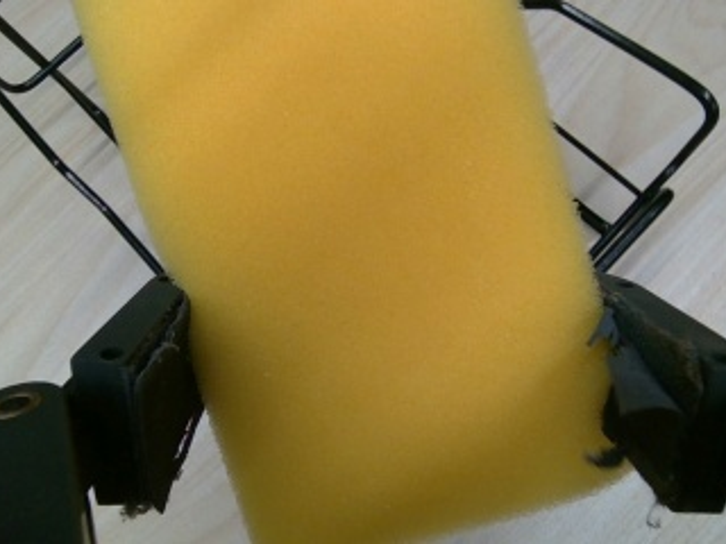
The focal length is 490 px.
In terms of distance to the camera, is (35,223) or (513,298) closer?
(513,298)

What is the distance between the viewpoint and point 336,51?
0.078m

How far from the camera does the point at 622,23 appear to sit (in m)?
0.209

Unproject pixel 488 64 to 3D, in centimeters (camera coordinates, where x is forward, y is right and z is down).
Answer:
(8.1, 2.1, -3.4)

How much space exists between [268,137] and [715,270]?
0.584 feet

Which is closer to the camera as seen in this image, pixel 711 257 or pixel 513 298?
pixel 513 298

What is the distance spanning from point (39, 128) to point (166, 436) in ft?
0.694

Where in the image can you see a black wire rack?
(647,214)

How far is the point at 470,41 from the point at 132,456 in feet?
0.266

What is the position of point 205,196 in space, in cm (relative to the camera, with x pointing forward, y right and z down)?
(8.1, -2.6, -1.3)

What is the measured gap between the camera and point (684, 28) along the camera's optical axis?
0.678 ft

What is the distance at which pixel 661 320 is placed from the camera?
0.258ft

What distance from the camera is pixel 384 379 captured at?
3.15 inches

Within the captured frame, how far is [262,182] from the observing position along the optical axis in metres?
0.080

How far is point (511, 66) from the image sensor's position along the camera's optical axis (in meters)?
0.083

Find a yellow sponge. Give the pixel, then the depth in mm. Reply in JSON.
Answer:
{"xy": [352, 248], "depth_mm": 80}

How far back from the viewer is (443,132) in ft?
0.261

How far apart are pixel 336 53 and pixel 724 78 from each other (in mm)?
196

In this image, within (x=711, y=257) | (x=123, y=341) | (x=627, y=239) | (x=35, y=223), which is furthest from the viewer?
(x=35, y=223)
